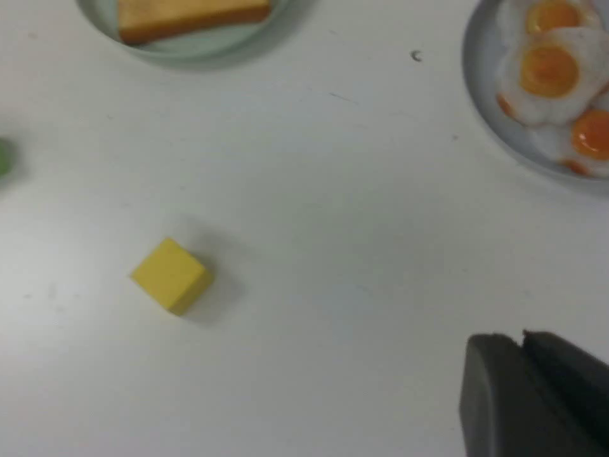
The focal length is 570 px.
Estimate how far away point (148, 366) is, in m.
0.382
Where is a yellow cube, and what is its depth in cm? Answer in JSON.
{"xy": [171, 275], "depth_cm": 36.4}
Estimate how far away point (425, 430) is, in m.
0.362
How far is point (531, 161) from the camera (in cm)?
39.0
